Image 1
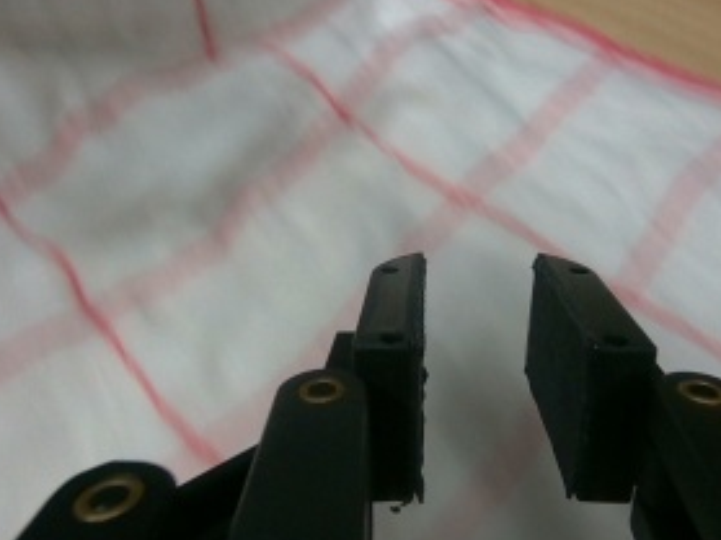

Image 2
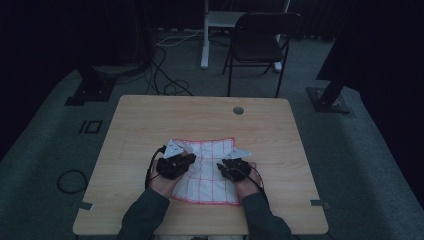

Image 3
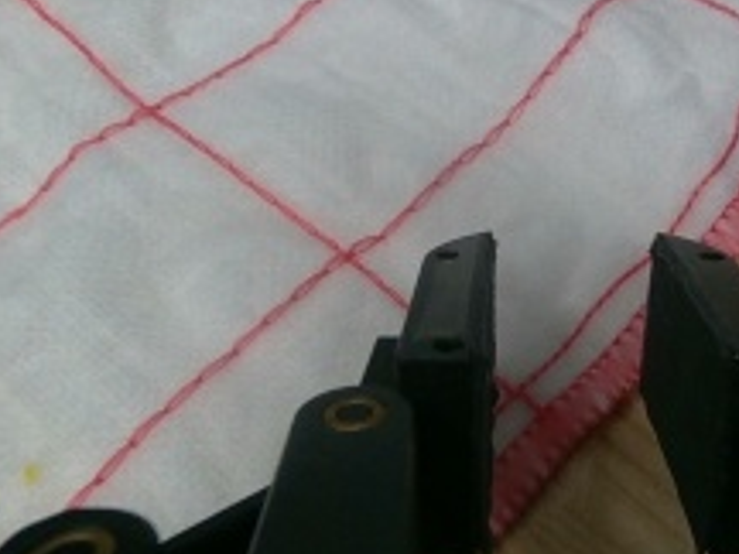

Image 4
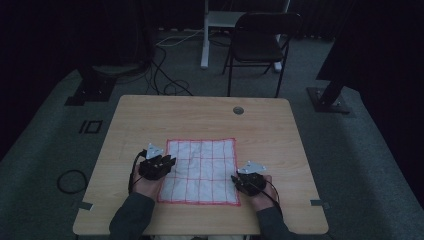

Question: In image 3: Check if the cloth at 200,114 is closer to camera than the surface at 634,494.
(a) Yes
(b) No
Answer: b

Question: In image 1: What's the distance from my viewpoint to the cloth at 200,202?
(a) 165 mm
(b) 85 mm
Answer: a

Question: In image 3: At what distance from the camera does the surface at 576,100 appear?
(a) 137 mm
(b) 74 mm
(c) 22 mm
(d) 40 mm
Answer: a

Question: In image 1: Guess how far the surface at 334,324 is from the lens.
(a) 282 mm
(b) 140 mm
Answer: b

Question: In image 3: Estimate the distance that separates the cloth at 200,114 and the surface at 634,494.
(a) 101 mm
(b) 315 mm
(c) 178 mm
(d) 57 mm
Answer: a

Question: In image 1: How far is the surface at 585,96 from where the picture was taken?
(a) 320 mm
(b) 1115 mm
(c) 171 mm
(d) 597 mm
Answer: c

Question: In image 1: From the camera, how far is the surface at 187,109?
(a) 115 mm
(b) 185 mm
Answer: b

